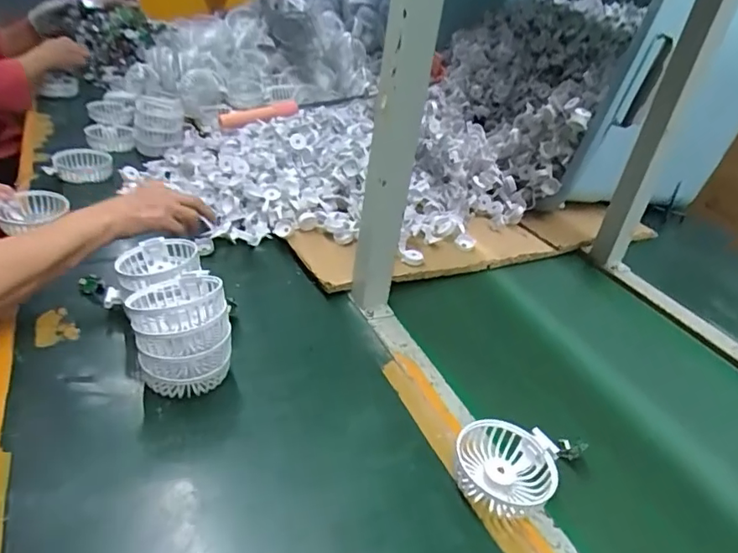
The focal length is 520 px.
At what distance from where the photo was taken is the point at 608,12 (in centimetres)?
111.0

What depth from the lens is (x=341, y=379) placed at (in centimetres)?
57.7

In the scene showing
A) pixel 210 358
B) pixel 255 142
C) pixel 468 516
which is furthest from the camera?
pixel 255 142

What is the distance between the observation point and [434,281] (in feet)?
2.565

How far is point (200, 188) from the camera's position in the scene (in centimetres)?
84.7

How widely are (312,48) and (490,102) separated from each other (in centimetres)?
48.2

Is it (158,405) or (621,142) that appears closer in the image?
(158,405)

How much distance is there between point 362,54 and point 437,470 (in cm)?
129.2

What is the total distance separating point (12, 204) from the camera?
2.367ft

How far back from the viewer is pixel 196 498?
44.0cm

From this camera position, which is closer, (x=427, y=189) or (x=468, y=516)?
(x=468, y=516)

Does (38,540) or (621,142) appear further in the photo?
(621,142)

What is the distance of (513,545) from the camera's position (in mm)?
435

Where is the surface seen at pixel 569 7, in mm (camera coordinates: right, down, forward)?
(430, -576, 1124)

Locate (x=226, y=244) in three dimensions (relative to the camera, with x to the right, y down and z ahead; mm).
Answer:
(-211, -48, 778)

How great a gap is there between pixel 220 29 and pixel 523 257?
0.858 metres

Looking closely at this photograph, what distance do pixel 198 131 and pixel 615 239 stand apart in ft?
2.526

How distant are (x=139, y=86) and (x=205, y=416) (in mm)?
808

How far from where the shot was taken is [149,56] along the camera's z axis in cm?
109.7

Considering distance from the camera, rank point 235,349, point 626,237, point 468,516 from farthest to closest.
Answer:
1. point 626,237
2. point 235,349
3. point 468,516

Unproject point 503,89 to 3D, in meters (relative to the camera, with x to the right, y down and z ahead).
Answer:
(0.289, -0.402, 1.126)

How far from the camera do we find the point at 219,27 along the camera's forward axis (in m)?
1.195

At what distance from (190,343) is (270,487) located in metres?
0.156
